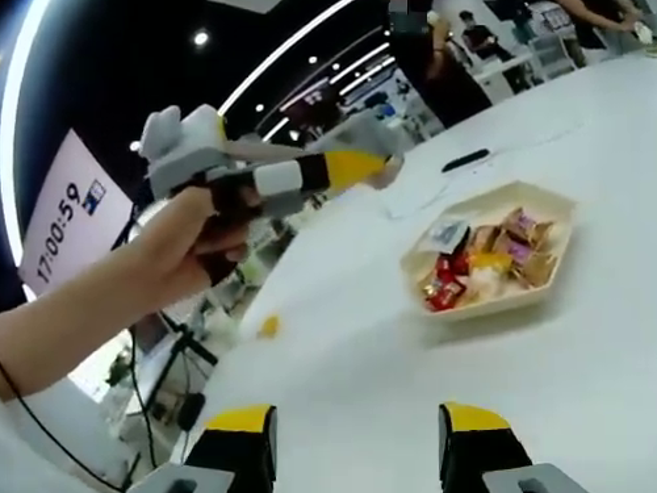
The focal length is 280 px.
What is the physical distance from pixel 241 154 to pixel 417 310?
23.8 cm

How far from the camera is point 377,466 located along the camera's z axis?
0.542 feet

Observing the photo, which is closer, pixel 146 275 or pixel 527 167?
pixel 146 275

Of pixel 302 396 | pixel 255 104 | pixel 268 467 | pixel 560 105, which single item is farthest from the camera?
pixel 255 104

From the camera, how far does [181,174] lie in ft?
0.600

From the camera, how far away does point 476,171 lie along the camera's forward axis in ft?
1.544

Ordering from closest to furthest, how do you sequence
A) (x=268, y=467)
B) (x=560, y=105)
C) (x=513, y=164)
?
(x=268, y=467) < (x=513, y=164) < (x=560, y=105)

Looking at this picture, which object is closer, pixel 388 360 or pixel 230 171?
pixel 230 171

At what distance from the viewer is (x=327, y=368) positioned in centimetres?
31.7

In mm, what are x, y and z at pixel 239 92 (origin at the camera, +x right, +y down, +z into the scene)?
(-1359, -2307, 3551)

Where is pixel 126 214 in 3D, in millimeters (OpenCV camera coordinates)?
(-511, -94, 565)

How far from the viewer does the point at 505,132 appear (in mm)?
532

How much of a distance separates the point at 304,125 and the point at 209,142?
9.080 ft

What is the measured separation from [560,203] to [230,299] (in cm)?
449.7

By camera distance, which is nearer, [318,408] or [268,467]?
[268,467]

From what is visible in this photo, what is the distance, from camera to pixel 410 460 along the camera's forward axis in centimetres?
15.3

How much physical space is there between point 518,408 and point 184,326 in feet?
2.821

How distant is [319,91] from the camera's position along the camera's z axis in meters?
2.600

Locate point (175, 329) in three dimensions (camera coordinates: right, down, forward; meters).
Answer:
(-0.443, 0.221, 0.683)

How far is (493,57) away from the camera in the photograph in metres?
2.643

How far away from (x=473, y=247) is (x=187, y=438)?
1.995 feet

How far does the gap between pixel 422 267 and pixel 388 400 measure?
169 mm

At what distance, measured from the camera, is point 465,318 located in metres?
0.231
